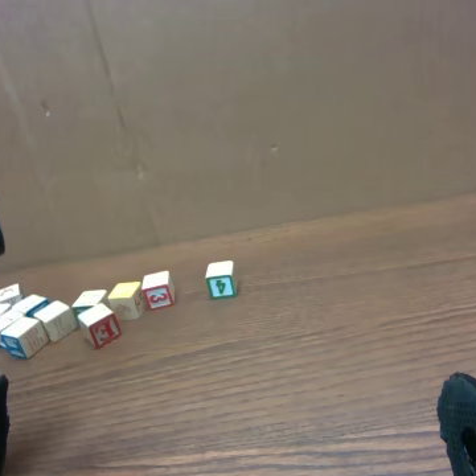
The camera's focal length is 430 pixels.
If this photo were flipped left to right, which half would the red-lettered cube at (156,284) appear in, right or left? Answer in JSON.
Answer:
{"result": "right"}
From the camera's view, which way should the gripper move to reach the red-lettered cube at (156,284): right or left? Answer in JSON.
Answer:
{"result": "left"}
